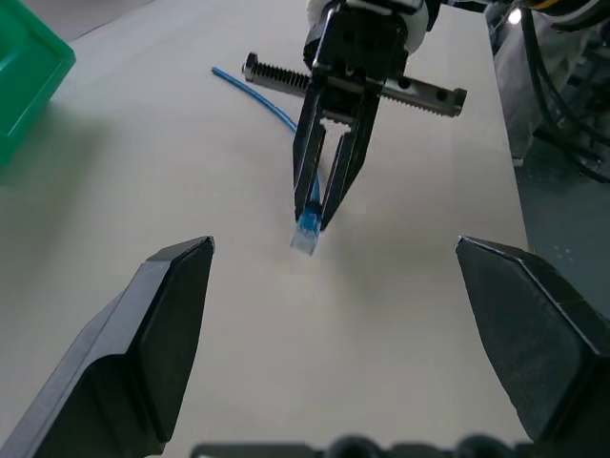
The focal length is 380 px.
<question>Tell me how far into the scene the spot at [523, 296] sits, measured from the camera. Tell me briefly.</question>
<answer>The spot at [523, 296] lies at roughly 2.9 in from the camera.</answer>
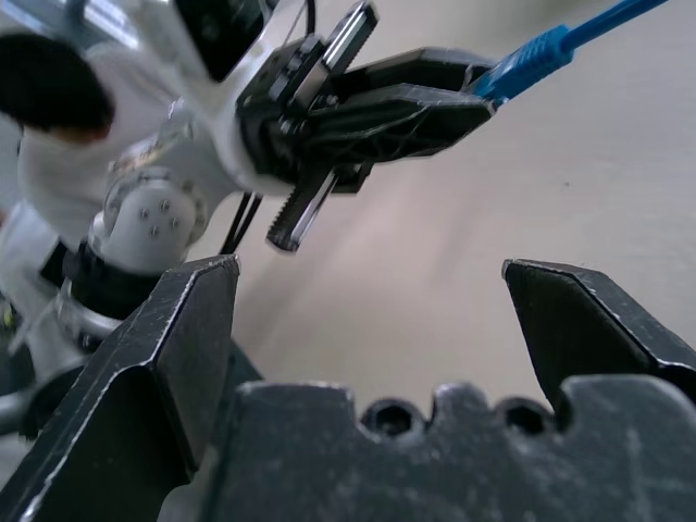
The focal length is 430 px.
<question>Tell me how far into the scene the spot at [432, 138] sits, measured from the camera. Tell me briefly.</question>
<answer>The spot at [432, 138] lies at roughly 5.1 in from the camera.</answer>
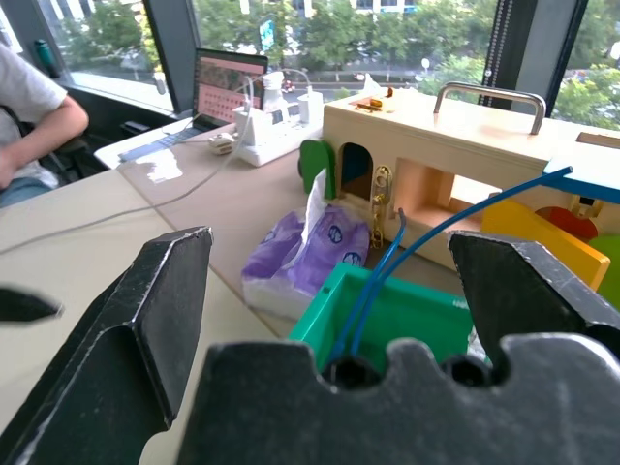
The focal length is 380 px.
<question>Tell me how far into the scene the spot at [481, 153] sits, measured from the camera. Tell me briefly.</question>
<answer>The spot at [481, 153] lies at roughly 12.3 in from the camera.</answer>
